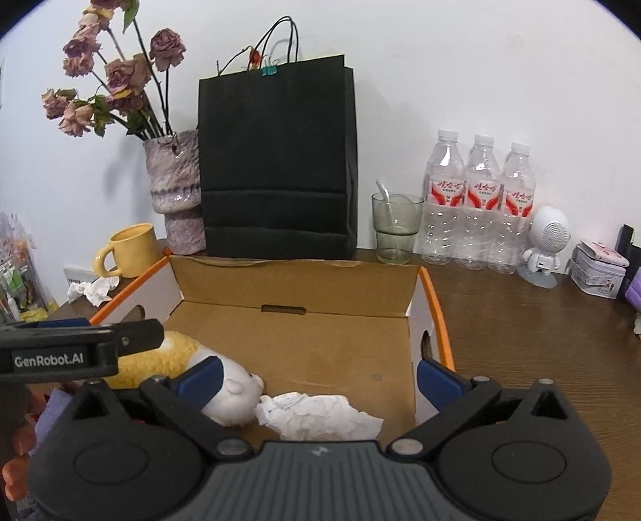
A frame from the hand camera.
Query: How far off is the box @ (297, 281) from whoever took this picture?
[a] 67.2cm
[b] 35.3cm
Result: [b]
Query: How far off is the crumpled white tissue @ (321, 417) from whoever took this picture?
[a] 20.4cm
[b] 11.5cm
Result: [a]
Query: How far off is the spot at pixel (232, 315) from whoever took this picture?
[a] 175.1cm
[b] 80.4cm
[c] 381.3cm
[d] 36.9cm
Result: [d]
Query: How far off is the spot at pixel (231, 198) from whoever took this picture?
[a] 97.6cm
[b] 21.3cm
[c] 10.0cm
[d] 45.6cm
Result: [d]
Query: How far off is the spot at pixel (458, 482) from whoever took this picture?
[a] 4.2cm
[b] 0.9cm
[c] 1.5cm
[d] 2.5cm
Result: [a]
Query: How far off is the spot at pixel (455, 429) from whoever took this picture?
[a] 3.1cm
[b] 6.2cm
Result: [b]
